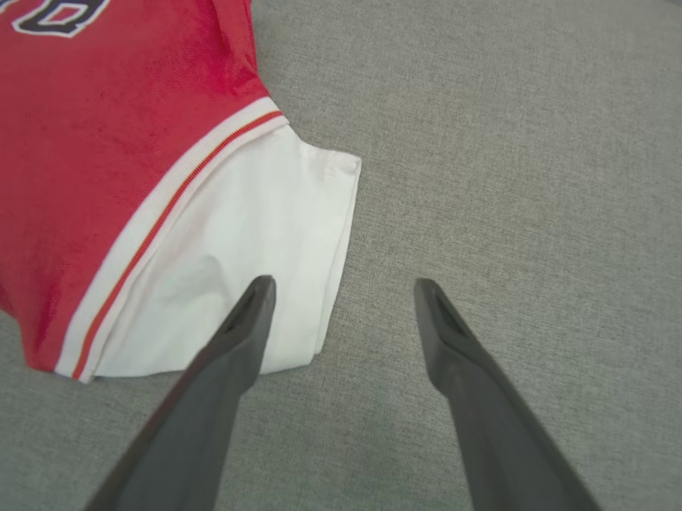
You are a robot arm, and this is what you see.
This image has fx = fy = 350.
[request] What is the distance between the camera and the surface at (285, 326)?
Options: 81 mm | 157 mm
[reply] 157 mm
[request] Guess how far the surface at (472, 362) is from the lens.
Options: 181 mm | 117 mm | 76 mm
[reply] 76 mm
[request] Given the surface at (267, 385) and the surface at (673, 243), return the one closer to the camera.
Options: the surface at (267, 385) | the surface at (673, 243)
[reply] the surface at (267, 385)
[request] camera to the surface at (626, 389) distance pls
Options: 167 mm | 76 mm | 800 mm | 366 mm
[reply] 167 mm
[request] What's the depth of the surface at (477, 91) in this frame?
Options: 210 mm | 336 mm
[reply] 210 mm
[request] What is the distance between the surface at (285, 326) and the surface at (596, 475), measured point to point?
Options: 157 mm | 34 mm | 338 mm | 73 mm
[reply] 157 mm
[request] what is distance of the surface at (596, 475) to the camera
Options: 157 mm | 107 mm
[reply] 157 mm
